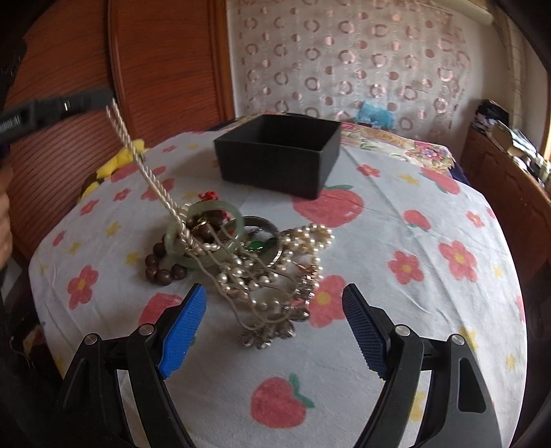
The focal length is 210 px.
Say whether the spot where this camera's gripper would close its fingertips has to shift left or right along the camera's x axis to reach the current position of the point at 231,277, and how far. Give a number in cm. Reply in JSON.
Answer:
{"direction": "left", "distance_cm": 3.1}

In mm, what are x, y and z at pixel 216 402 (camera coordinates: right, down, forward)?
(-35, 101, 93)

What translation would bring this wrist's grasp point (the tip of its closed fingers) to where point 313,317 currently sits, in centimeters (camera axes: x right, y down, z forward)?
(2.5, 2.1, 0.4)

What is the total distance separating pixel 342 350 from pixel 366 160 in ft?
0.894

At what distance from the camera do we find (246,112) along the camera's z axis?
2103mm

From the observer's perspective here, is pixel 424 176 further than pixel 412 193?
Yes

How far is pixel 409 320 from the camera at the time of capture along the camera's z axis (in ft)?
0.398

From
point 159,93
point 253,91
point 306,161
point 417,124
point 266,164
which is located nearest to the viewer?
point 306,161

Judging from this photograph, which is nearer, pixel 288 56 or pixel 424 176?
pixel 424 176

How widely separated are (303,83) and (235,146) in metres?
1.999

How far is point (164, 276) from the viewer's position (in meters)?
0.149

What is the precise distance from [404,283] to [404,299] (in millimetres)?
15

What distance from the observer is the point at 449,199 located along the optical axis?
21.9 centimetres

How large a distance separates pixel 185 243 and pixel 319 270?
0.108 meters

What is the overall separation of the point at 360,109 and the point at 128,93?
186.0 cm

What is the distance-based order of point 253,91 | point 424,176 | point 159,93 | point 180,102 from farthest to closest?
point 253,91, point 180,102, point 159,93, point 424,176

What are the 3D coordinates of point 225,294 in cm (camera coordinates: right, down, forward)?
(-3.5, 4.4, 14.3)

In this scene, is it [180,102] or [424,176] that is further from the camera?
[180,102]

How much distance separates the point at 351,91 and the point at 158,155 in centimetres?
190.7

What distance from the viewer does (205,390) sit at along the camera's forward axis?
0.098 m

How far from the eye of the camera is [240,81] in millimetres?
1852

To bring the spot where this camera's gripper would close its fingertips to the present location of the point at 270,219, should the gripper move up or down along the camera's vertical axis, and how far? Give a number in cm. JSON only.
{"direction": "up", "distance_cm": 4.9}

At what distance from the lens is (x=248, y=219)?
0.185m

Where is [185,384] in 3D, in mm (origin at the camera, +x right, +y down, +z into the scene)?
(-56, 96, 100)

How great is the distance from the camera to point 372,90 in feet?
4.822

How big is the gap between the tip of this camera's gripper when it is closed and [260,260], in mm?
36

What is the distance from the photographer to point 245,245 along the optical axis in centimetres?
17.6
